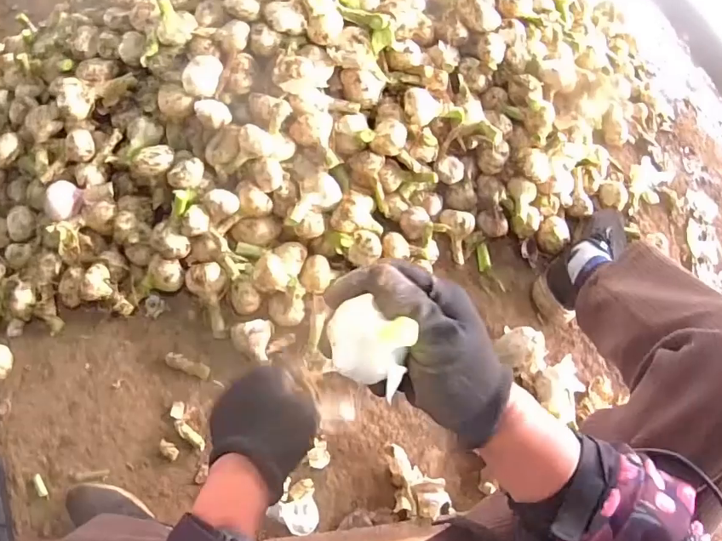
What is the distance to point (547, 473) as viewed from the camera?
1.018 feet

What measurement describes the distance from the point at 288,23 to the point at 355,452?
595 mm

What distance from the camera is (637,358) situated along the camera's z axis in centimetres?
52.5

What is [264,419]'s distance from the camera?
35.4cm

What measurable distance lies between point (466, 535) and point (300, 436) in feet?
0.538

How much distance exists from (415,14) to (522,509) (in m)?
0.690

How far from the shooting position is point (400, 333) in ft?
0.881

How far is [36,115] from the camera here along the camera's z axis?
2.132 feet

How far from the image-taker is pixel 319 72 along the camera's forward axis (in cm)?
69.5

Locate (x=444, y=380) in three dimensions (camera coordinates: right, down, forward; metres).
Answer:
(0.051, 0.063, 0.304)

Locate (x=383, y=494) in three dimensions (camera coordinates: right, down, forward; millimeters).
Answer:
(38, 295, 658)

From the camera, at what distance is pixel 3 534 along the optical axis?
0.524 metres

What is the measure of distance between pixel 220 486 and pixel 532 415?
0.218 m

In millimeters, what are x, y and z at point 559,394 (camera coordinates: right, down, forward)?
(298, 166, 720)

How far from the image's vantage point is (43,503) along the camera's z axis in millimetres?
574

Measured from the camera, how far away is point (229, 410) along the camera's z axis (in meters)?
0.385
